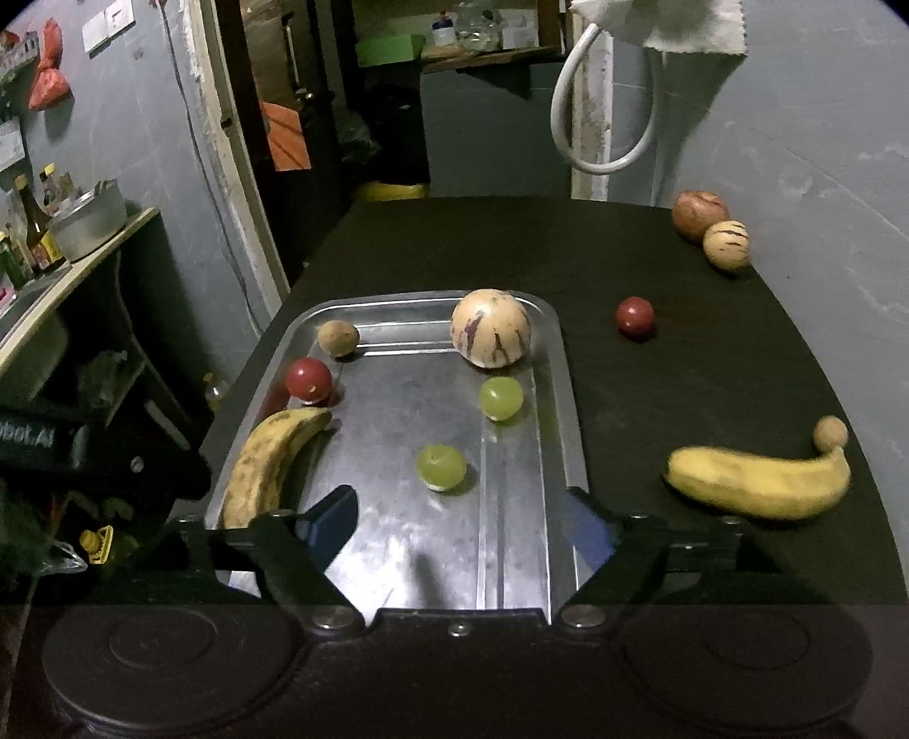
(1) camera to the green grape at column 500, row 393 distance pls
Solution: Around 24.3 cm
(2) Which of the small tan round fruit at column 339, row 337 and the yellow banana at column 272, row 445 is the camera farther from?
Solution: The small tan round fruit
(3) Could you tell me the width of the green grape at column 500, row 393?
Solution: Around 2.6 cm
